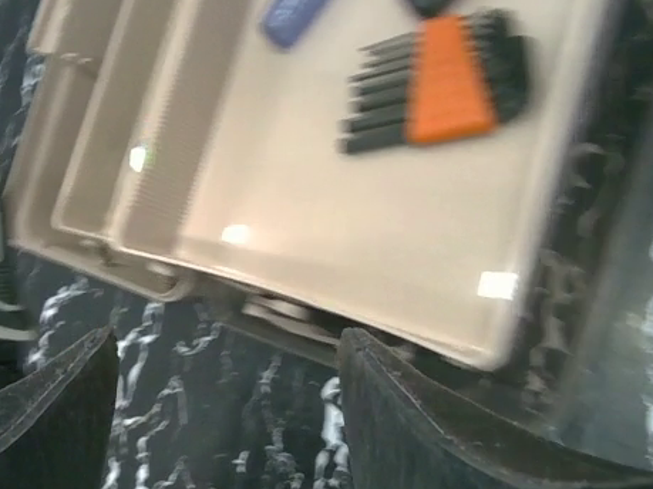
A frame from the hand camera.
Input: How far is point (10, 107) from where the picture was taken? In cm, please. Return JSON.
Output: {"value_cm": 68.8}
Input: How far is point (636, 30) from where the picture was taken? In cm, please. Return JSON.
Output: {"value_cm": 43.0}
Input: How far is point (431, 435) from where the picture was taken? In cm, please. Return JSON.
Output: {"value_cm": 8.6}
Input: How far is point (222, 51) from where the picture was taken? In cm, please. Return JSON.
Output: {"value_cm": 30.1}
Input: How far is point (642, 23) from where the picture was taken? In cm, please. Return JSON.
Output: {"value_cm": 43.0}
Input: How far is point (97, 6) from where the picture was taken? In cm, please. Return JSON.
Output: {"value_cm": 50.9}
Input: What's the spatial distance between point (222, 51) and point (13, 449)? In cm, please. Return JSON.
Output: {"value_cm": 25.7}
